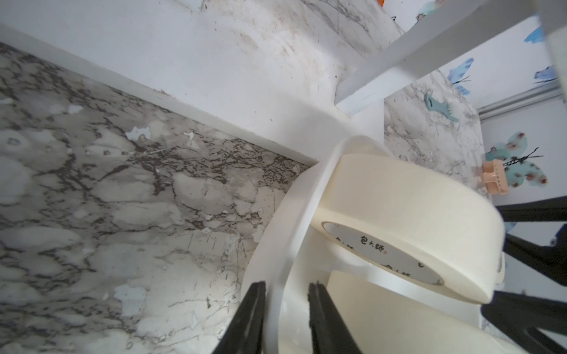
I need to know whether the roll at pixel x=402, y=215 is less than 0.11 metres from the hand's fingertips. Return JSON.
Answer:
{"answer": true}
